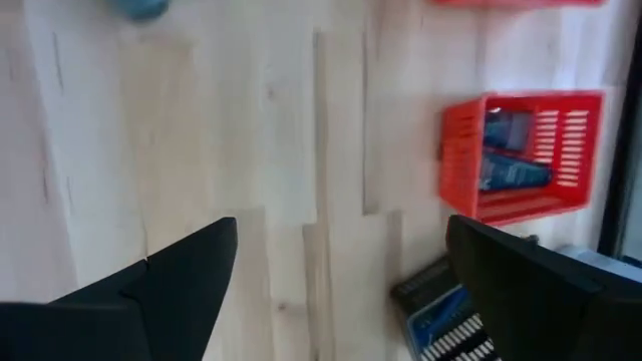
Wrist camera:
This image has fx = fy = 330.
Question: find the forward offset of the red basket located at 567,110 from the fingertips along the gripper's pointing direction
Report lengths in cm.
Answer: 23.0 centimetres more.

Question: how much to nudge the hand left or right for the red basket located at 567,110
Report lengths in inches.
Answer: 9.3 inches right, approximately.

